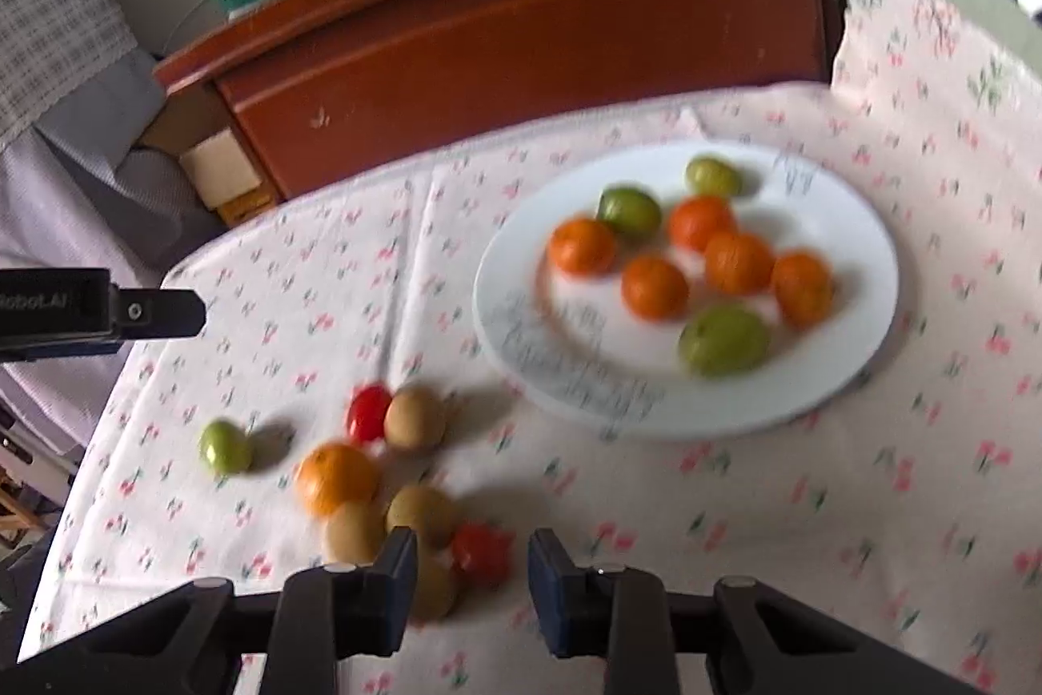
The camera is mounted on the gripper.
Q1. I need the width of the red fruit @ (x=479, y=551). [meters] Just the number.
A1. 0.020

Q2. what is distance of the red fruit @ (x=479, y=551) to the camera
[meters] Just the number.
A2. 0.202

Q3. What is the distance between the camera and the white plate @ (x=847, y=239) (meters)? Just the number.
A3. 0.235

